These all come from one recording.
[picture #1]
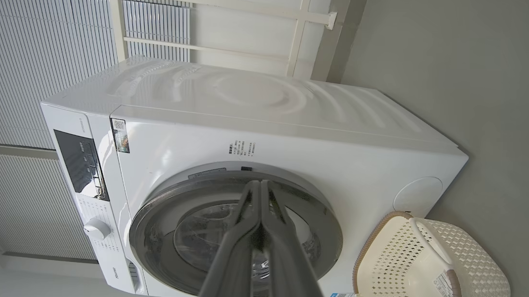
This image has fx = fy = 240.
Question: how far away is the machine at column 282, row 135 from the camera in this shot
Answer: 43.7 cm.

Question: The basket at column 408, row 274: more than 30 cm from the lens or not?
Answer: Yes.

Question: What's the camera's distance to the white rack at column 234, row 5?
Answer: 116.6 cm.

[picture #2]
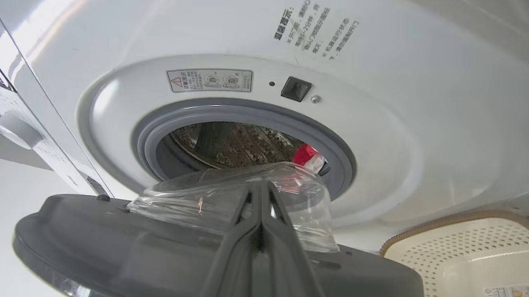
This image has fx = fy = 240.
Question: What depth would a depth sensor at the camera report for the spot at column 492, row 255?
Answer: 41.7 cm.

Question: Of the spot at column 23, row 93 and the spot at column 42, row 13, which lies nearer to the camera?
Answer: The spot at column 42, row 13.

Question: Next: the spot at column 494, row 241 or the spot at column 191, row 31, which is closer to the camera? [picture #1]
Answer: The spot at column 494, row 241.

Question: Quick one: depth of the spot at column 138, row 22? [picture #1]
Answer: 127.4 cm.

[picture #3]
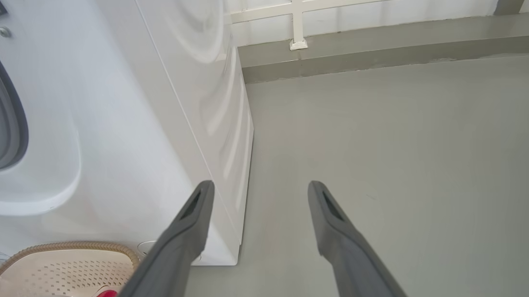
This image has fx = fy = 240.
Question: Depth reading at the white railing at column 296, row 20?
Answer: 103.3 cm.

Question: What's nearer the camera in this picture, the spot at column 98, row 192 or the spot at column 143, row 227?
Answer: The spot at column 98, row 192.

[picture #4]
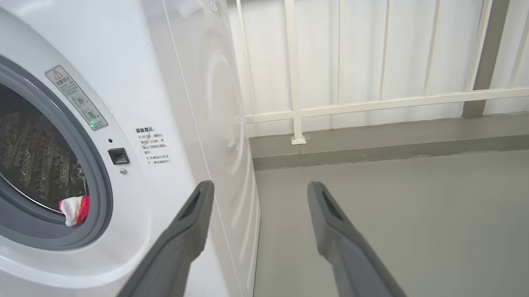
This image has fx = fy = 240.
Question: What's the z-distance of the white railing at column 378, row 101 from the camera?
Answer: 119.3 cm.

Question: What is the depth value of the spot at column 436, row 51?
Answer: 108.4 cm.

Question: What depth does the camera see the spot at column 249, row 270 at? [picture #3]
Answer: 44.9 cm.

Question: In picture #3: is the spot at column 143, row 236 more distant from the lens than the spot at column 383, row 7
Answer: No.

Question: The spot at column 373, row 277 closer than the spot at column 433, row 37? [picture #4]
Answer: Yes.

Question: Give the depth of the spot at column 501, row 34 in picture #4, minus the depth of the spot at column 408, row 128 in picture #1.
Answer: 47.9 cm.

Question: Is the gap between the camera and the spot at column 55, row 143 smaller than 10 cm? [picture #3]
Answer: No.

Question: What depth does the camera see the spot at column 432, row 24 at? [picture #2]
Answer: 15.0 cm.

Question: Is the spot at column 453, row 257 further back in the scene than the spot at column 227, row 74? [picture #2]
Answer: Yes.

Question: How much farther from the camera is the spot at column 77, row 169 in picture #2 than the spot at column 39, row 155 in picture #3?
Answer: 11.6 cm.

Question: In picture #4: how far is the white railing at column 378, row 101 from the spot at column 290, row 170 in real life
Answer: 54.3 cm.

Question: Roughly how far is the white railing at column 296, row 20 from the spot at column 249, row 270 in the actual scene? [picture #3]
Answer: 98.4 cm.

